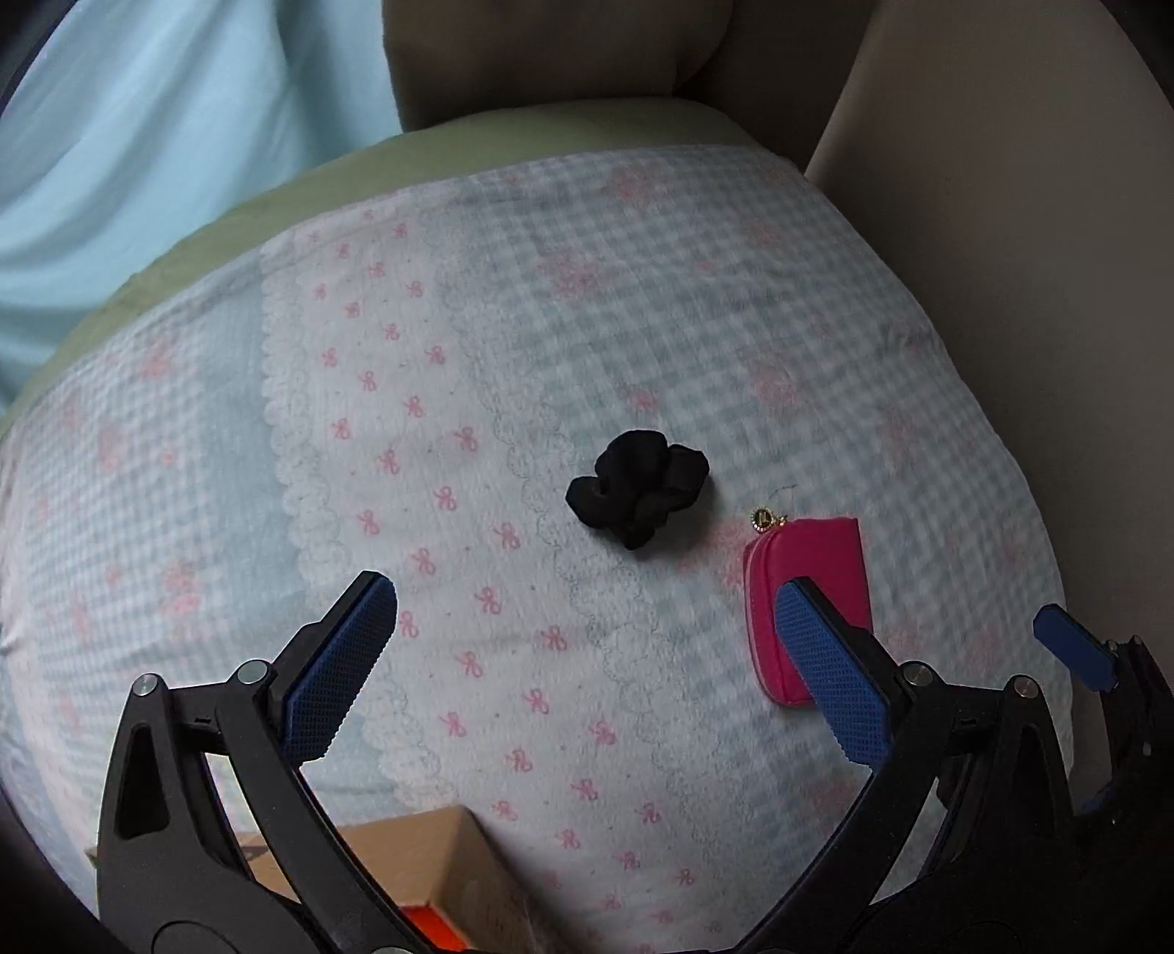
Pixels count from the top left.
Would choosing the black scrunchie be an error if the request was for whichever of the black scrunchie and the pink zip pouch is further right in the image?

yes

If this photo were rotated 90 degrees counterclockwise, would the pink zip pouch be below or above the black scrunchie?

above

